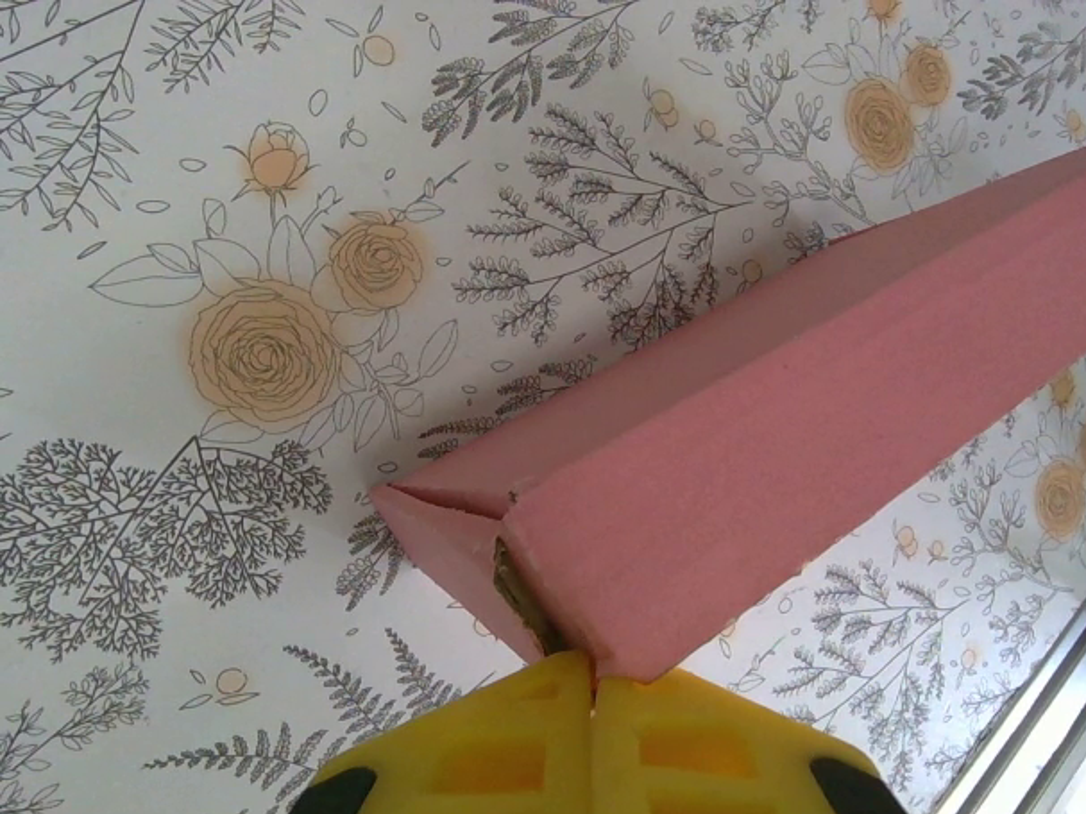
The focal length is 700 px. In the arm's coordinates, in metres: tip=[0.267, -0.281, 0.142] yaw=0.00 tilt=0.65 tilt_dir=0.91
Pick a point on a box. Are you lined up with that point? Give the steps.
Box: pixel (841, 394)
Spot straight below the gripper: (420, 572)
Error right in the image ≈ 0.043 m
Error up in the image ≈ 0.040 m
Image right, in the arm's axes = (cos(yaw), sin(yaw)) = (cos(0.00), sin(0.00)) = (1.000, 0.000)
Image up, in the arm's axes = (-sin(yaw), cos(yaw)) = (0.000, 1.000)
Move = error right × image right + error up × image up = 0.043 × (1.000, 0.000) + 0.040 × (0.000, 1.000) = (0.043, 0.040) m
Goal = tip + move = (0.267, -0.281) + (0.043, 0.040) = (0.310, -0.241) m
Distance to move = √(0.043² + 0.040²) = 0.059 m
Lined up (within 0.02 m)? 0.059 ≥ 0.02, so no
